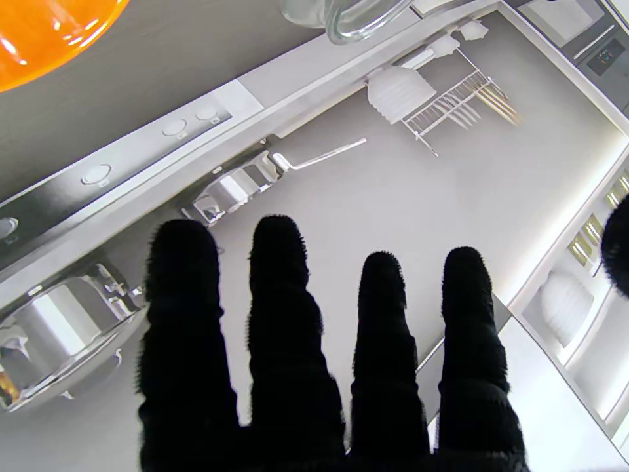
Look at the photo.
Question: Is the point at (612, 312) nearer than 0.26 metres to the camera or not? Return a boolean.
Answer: false

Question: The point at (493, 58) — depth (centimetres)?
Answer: Roughly 60.8 centimetres.

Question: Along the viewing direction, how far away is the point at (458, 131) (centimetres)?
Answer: The camera is 54.8 centimetres from the point at (458, 131).

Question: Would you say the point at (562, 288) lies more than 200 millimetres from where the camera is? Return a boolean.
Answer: true

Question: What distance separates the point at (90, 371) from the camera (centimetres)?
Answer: About 38.7 centimetres.

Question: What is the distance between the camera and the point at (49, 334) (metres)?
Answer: The point at (49, 334) sits about 0.390 metres away.

